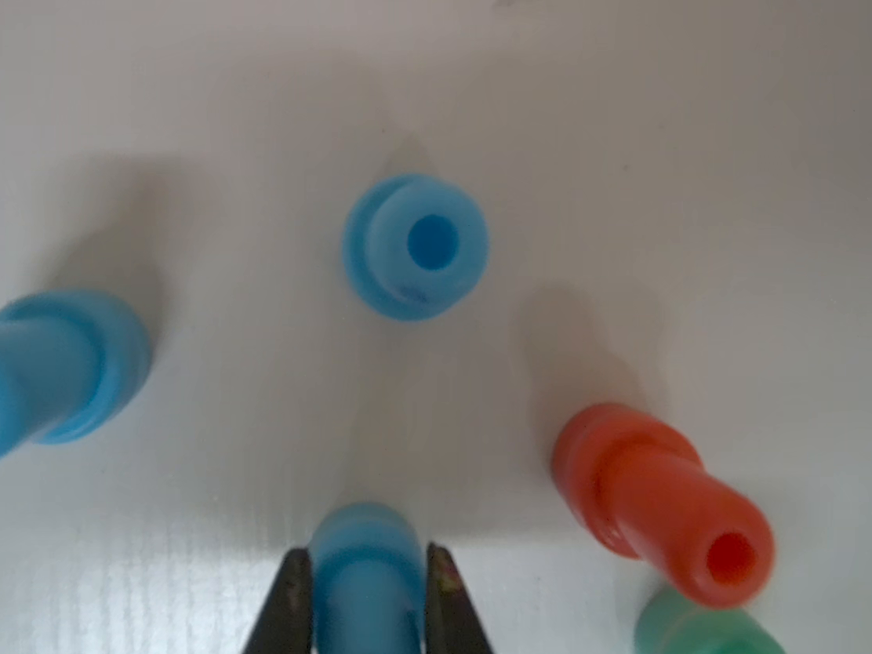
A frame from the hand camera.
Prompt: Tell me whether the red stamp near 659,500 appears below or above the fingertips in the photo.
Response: The red stamp near 659,500 appears above the fingertips in the photo.

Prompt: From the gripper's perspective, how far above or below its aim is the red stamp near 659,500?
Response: 1.4 cm up relative to the gripper axis.

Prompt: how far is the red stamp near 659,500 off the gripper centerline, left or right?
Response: About 5.1 cm right.

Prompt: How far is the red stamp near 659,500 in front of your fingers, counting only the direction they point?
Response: Looks like 0.6 cm.

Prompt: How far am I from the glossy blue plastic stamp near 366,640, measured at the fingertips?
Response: About 1.3 cm straight-line.

